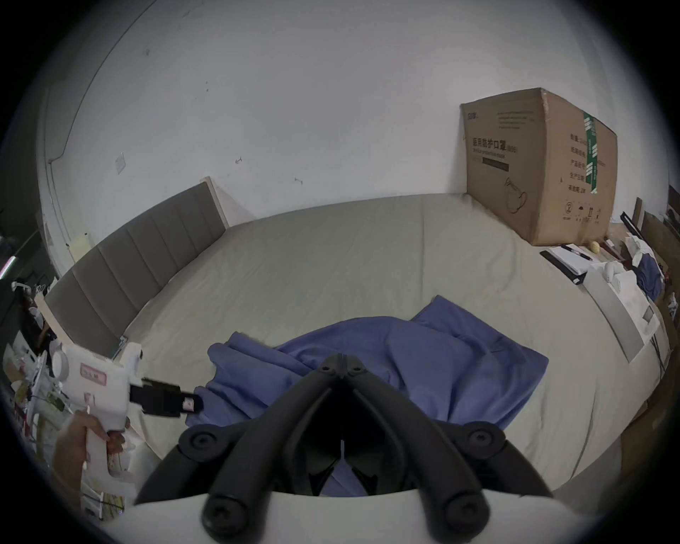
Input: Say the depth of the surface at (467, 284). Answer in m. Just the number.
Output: 0.383
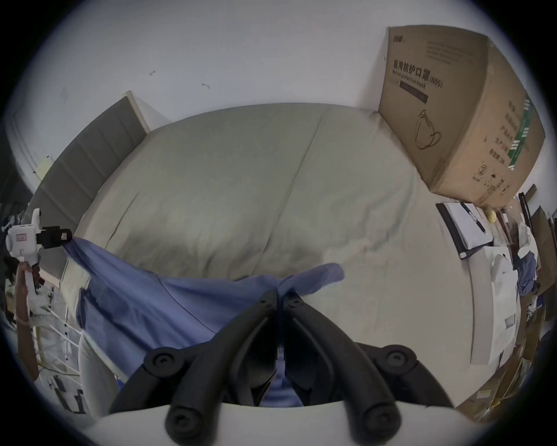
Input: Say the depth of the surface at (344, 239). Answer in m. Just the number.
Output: 0.284
